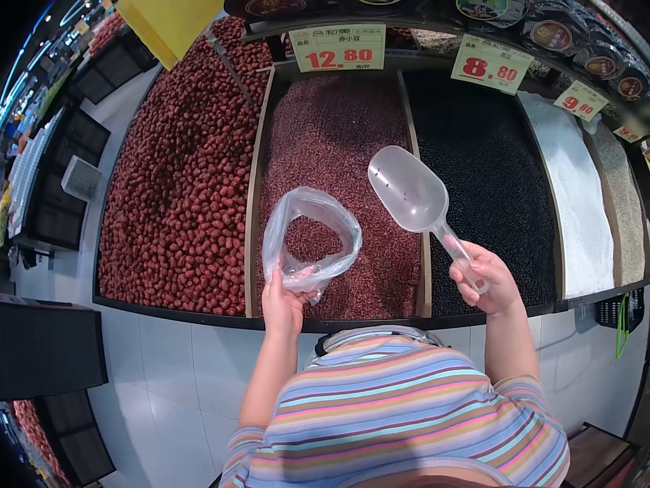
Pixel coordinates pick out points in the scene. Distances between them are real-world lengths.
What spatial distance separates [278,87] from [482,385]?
85.3cm

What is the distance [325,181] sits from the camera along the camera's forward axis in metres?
0.58

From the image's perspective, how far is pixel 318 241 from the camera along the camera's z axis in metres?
0.53

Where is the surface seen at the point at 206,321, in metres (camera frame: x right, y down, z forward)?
(-0.310, 0.195, 0.572)

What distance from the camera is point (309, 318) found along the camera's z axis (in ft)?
1.86

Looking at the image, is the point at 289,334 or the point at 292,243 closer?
the point at 289,334

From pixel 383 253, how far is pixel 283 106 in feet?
1.59

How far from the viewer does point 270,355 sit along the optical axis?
360mm

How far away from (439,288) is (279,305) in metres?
0.35

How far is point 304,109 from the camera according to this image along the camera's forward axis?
1.872 ft

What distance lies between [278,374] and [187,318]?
0.37 metres

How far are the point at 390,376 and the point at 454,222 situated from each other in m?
0.41

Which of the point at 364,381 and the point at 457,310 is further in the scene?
the point at 457,310

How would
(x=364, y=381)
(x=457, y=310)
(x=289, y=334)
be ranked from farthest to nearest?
(x=457, y=310)
(x=289, y=334)
(x=364, y=381)

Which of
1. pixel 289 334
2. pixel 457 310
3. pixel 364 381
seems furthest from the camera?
pixel 457 310

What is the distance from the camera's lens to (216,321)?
56.9cm

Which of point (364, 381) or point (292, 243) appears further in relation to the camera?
point (292, 243)

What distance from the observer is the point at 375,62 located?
48.5 centimetres

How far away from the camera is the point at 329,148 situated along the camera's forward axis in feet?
1.90

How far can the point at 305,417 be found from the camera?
0.22 meters

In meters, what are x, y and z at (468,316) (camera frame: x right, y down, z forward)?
(0.333, 0.168, 0.498)

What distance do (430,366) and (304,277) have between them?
0.24m

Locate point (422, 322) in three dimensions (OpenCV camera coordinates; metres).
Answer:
(0.223, 0.179, 0.524)
